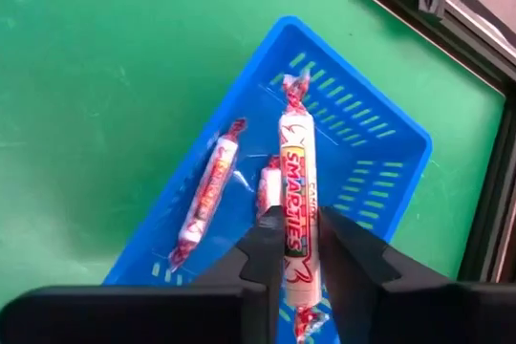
Operator: Turn this photo upside down. Is the black frame rail at (508, 191) then to the left or right of the gripper? Format: JSON
Robot: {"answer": "left"}
Operator: Suppose a sheet of paper hides the photo's right half. Would most of the blue bin at (375, 143) be hidden? Format: JSON
Robot: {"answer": "yes"}
Operator: Which way does the black frame rail at (508, 191) travel if it's shoved outward, away from the photo's middle, left or right? Format: JSON
Robot: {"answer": "right"}
